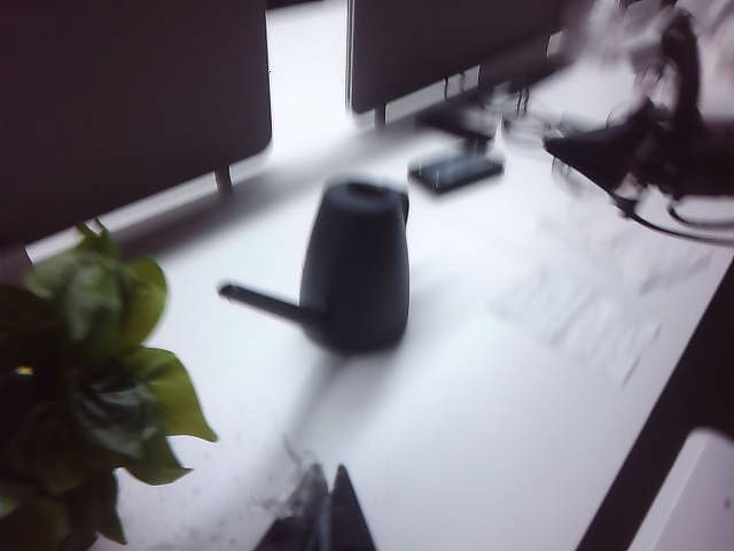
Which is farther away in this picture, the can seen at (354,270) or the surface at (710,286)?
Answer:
The farther one is the surface at (710,286).
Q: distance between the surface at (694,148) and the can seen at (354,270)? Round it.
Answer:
Roughly 32 cm in a straight line.
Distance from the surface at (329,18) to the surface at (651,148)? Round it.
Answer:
Best guess: 155 cm.
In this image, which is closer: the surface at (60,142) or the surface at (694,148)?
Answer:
The surface at (694,148) is the nearer one.
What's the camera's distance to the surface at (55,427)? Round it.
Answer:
That's 26 cm.
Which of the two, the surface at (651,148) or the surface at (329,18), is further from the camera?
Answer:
Looks like the surface at (329,18).
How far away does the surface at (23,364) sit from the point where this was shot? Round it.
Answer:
Approximately 27 cm.
